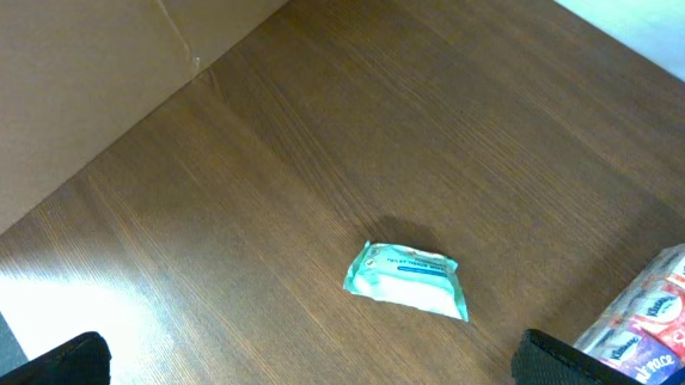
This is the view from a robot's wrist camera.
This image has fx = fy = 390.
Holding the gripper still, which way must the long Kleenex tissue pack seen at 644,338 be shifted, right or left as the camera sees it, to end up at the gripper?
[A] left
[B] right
A
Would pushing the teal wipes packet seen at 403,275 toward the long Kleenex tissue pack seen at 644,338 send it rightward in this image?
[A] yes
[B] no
A
